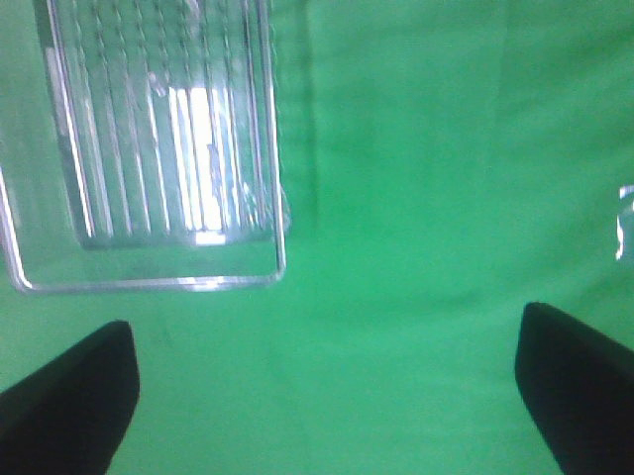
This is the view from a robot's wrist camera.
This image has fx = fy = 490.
- what is distance of the surface at (x=162, y=416) to the camera
- 323 millimeters
- 200 millimeters: is the surface at (x=240, y=130) farther than that from the camera?
- yes
- The surface at (x=240, y=130) to the surface at (x=177, y=90), how far?
- 38 millimeters
- What distance is there between the surface at (x=463, y=112) and the surface at (x=510, y=371)?
- 158 millimeters
